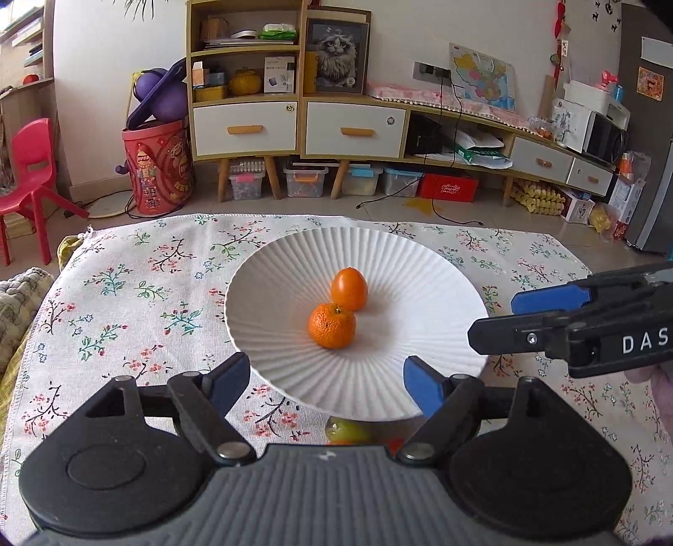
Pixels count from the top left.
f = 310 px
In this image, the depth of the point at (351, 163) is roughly 1.161 metres.
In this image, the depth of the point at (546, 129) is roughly 1.154 metres.
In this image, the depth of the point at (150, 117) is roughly 0.959 metres.
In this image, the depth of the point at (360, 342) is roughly 0.254 metres.
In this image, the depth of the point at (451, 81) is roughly 1.104 metres.
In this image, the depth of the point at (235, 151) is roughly 1.007 metres.
